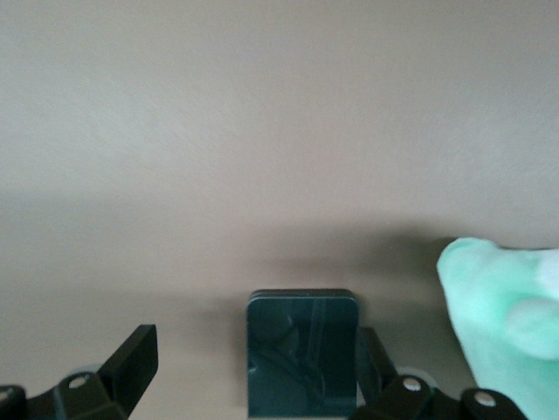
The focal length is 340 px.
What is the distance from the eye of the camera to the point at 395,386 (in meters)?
0.10

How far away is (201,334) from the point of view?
8.91 inches

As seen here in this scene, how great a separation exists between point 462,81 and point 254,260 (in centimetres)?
17.6

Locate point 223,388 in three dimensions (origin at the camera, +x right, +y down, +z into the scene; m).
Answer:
(-0.040, 0.121, 0.230)

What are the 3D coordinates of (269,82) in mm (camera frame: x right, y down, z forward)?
(-8, -81, 213)

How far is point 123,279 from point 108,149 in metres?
0.09

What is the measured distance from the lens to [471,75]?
8.40 inches

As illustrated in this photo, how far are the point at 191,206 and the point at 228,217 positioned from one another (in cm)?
2.5

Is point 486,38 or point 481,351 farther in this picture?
point 486,38

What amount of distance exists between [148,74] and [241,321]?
17.0 centimetres

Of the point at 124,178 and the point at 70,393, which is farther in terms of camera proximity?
the point at 124,178

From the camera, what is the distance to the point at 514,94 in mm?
215

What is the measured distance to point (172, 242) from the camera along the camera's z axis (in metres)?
0.22

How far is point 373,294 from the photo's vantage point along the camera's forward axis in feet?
0.74

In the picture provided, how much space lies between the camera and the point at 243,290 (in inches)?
8.82

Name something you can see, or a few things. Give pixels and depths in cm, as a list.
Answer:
- green plush toy [498,306]: 15.6 cm
- black phone [302,351]: 21.7 cm

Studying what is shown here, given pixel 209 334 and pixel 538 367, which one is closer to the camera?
pixel 538 367

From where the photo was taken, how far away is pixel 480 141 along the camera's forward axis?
0.22 meters
